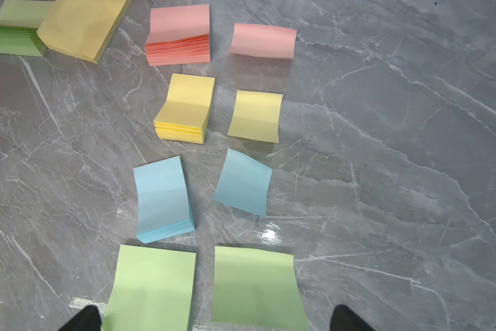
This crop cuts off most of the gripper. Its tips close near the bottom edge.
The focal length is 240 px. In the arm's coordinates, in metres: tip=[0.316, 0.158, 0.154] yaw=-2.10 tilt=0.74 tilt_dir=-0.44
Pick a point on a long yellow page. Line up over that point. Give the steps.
Long yellow page: pixel (89, 8)
Where the gripper would land: (228, 282)
Gap right in the image ≈ -0.179 m
Gap up in the image ≈ 0.308 m
Image right, in the arm's axes = (cos(yaw), sin(yaw)) = (cos(-2.10), sin(-2.10)) = (-0.505, -0.863)
Image up, in the arm's axes = (-sin(yaw), cos(yaw)) = (0.863, -0.505)
Move = gap right * image right + gap up * image up = -0.179 * (-0.505, -0.863) + 0.308 * (0.863, -0.505) = (0.356, -0.001) m
Goal = tip + move = (0.316, 0.158) + (0.356, -0.001) = (0.672, 0.157) m
Distance to move = sqrt(0.356^2 + (-0.001)^2) = 0.356 m
Lined up before moving (within 0.02 m)? 0.356 >= 0.02, so no
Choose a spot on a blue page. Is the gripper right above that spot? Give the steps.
Blue page: pixel (243, 186)
Where the gripper would land: (228, 282)
Gap right in the image ≈ 0.016 m
Gap up in the image ≈ 0.088 m
Image right, in the arm's axes = (cos(yaw), sin(yaw)) = (cos(-2.10), sin(-2.10)) = (-0.505, -0.863)
Image up, in the arm's axes = (-sin(yaw), cos(yaw)) = (0.863, -0.505)
Move = gap right * image right + gap up * image up = 0.016 * (-0.505, -0.863) + 0.088 * (0.863, -0.505) = (0.068, -0.058) m
Goal = tip + move = (0.316, 0.158) + (0.068, -0.058) = (0.384, 0.100) m
Distance to move = sqrt(0.068^2 + (-0.058)^2) = 0.089 m
Lined up (within 0.02 m)? 0.089 >= 0.02, so no
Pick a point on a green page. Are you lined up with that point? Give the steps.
Green page: pixel (257, 298)
Where the gripper would land: (228, 282)
Gap right in the image ≈ 0.026 m
Gap up in the image ≈ -0.014 m
Image right, in the arm's axes = (cos(yaw), sin(yaw)) = (cos(-2.10), sin(-2.10)) = (-0.505, -0.863)
Image up, in the arm's axes = (-sin(yaw), cos(yaw)) = (0.863, -0.505)
Move = gap right * image right + gap up * image up = 0.026 * (-0.505, -0.863) + (-0.014) * (0.863, -0.505) = (-0.025, -0.015) m
Goal = tip + move = (0.316, 0.158) + (-0.025, -0.015) = (0.291, 0.143) m
Distance to move = sqrt((-0.025)^2 + (-0.015)^2) = 0.029 m
Lined up (within 0.02 m)? 0.029 >= 0.02, so no
